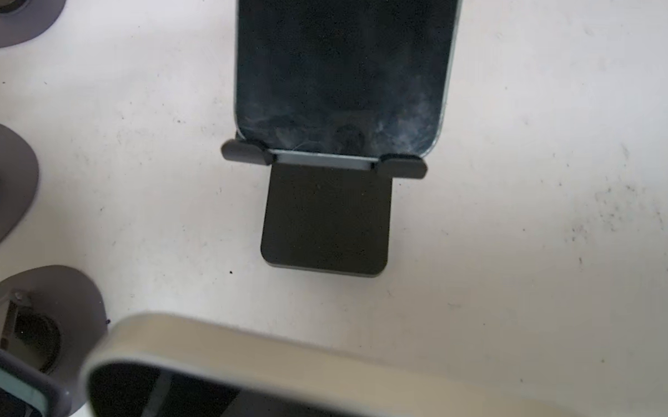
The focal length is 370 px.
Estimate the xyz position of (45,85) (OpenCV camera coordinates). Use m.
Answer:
(-0.195, -0.078, 0.245)

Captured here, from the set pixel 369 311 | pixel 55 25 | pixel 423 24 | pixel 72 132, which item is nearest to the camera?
pixel 423 24

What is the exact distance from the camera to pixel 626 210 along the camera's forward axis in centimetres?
22.2

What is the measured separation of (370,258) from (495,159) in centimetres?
9.4

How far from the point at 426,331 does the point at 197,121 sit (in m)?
0.181

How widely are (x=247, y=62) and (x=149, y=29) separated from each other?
0.179 metres

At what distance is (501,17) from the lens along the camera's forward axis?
0.263 metres

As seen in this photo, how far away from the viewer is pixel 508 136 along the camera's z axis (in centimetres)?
23.6

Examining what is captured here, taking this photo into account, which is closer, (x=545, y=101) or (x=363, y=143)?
(x=363, y=143)

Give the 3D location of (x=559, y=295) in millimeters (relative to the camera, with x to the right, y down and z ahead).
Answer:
(119, 45, 207)

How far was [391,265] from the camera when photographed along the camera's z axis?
0.210 metres

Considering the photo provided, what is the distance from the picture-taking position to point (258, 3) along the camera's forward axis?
12.6cm

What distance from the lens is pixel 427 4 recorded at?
0.406 ft

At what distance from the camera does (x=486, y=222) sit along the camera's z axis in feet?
0.718

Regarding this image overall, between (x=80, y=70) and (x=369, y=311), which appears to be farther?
(x=80, y=70)

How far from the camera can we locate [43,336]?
186mm

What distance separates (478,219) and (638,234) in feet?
0.279

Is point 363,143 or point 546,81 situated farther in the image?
point 546,81

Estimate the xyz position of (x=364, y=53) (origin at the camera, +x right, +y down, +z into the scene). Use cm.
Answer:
(0.9, -4.6, 12.7)

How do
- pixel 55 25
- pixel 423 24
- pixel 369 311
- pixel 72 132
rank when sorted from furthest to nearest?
pixel 55 25 > pixel 72 132 > pixel 369 311 > pixel 423 24

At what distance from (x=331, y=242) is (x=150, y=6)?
20.6 centimetres

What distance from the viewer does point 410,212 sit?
220mm

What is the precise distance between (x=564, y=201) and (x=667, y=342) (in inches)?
3.25
